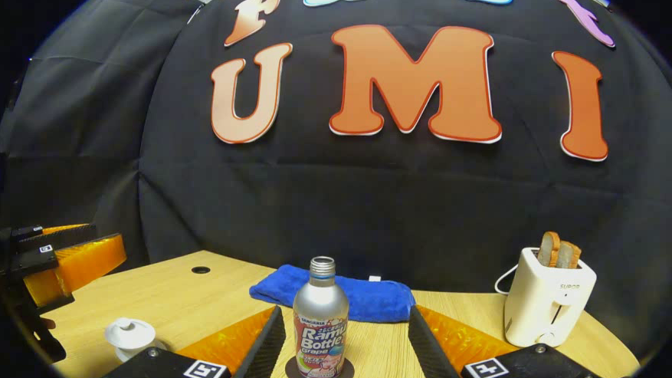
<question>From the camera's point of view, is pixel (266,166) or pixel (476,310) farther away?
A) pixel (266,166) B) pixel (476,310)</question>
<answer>A</answer>
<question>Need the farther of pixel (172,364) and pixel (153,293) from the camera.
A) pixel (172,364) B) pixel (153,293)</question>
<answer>B</answer>
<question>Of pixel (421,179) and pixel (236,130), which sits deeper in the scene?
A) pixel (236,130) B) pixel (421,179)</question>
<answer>A</answer>
